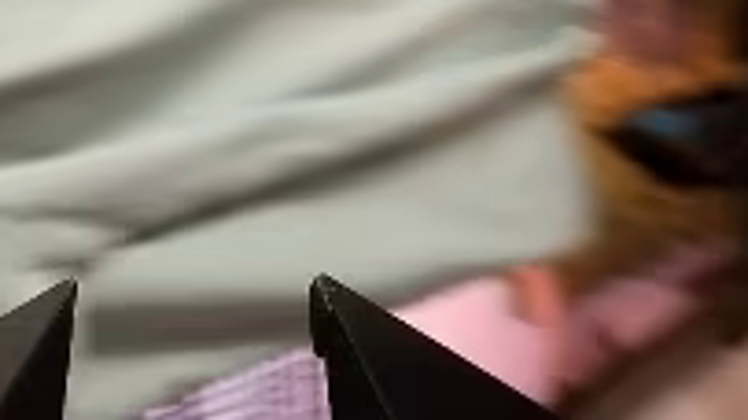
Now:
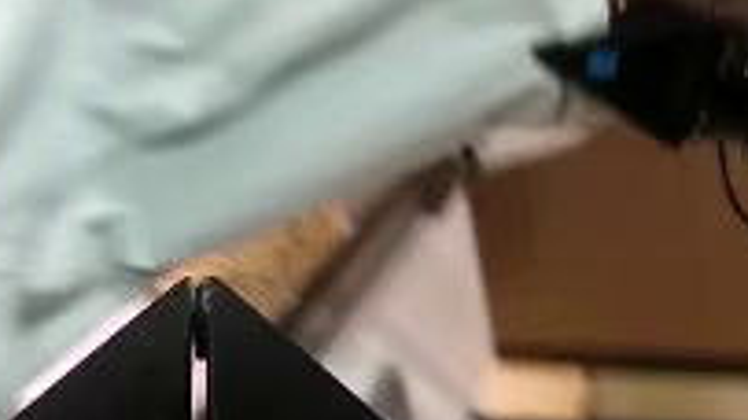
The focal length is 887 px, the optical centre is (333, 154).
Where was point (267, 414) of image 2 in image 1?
on the gripper
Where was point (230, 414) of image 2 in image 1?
on the gripper
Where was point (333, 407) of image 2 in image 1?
on the gripper
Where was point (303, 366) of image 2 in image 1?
on the gripper
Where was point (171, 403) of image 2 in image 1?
on the gripper
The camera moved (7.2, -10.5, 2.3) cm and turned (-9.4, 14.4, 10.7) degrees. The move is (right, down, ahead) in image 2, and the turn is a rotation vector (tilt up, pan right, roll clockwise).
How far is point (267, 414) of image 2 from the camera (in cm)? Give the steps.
Match in image 1: it moves with the camera, so can't triangulate
Depth ~ 10.7 cm
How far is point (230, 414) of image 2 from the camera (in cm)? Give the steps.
Match in image 1: it moves with the camera, so can't triangulate
Depth ~ 10.9 cm
